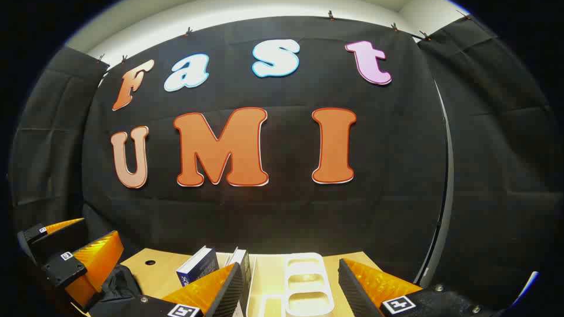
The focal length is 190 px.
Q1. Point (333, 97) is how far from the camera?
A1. about 67.5 centimeters

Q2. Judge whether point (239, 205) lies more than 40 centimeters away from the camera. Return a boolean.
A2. true

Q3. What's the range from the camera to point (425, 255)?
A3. about 64.0 centimeters

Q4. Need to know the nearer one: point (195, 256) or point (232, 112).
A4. point (195, 256)

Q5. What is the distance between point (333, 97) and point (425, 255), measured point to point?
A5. about 97.7 centimeters

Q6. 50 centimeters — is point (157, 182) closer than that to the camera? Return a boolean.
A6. false

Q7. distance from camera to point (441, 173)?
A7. about 65.0 centimeters

